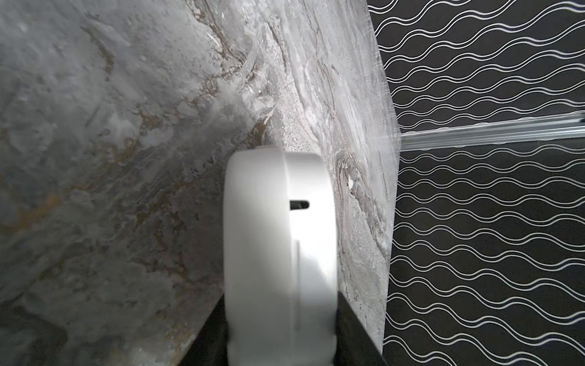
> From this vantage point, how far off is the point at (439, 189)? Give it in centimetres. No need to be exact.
59 cm
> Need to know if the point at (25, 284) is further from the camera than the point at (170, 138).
No
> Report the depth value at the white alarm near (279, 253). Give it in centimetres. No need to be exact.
7 cm
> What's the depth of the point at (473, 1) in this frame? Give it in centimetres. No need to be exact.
42 cm
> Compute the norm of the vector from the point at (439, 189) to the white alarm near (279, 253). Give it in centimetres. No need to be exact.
64 cm
